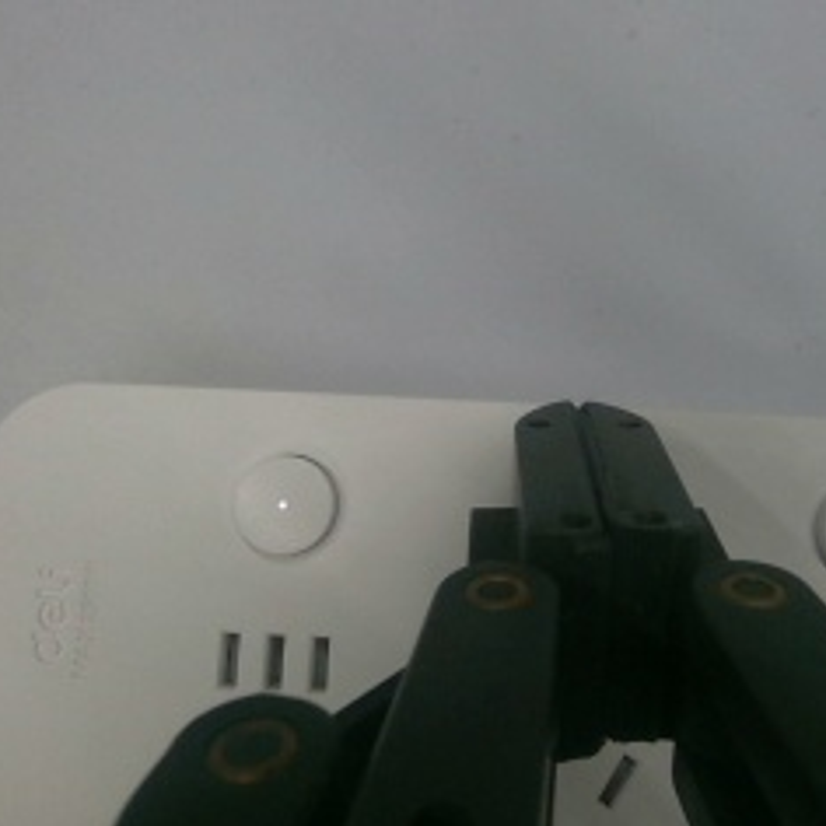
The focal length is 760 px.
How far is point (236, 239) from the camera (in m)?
0.146
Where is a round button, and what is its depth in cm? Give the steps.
Location: (285, 495)
Edges: (236, 505), (337, 505)
Size in pixels = 337 - 236 = 101 px
True size ~ 1.4 cm
Distance from the camera = focal length * true size / size in pixels = 760 * 1.4 / 101 = 10.5 cm
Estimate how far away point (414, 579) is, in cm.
10.8
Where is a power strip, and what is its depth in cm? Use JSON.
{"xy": [218, 537], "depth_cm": 10.8}
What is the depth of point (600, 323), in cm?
14.6
